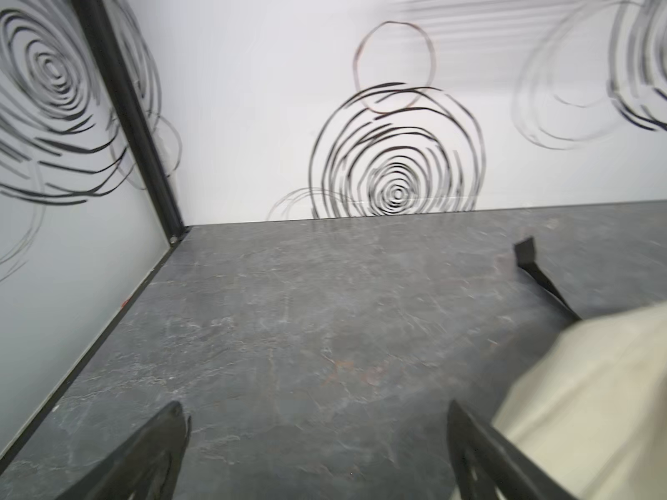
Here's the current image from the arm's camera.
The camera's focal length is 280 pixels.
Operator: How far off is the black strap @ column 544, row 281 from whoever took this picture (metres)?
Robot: 0.352
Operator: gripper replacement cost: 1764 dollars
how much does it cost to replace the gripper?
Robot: replacing the gripper costs 1764 dollars.
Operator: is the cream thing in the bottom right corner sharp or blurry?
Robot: it looks blurry and out of focus.
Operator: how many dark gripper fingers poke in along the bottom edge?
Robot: there are two dark gripper fingers.
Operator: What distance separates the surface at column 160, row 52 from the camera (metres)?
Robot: 0.422
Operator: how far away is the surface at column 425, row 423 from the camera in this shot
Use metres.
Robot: 0.224
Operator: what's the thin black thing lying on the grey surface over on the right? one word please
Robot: strap
